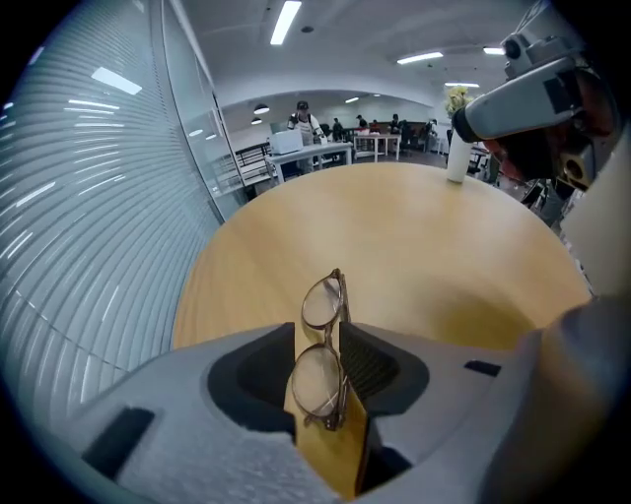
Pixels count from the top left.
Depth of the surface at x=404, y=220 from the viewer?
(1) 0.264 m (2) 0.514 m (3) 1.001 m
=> 1
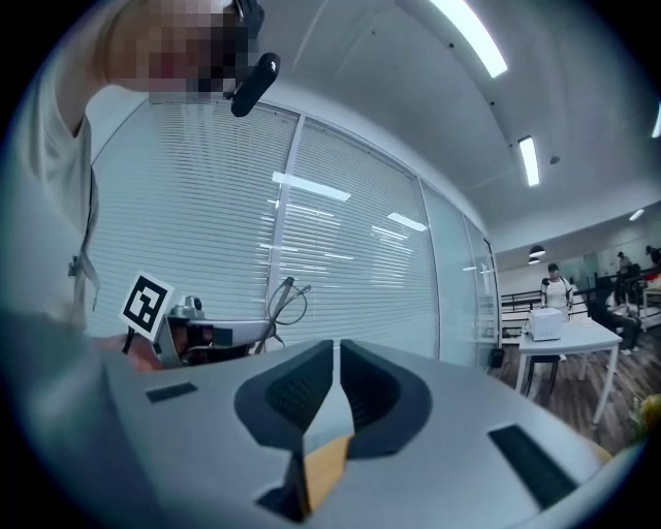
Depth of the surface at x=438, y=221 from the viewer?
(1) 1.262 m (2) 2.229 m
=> 1
